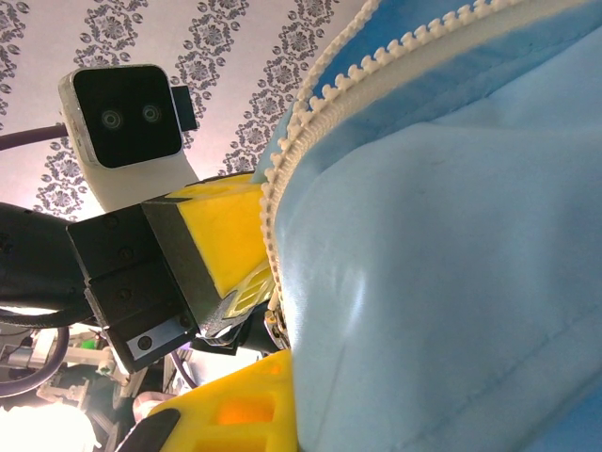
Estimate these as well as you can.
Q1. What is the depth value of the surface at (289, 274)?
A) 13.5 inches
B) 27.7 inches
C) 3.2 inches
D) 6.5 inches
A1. C) 3.2 inches

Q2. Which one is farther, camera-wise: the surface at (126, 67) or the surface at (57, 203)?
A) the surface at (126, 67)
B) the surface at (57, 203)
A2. B) the surface at (57, 203)

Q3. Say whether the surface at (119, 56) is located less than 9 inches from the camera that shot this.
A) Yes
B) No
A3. B) No

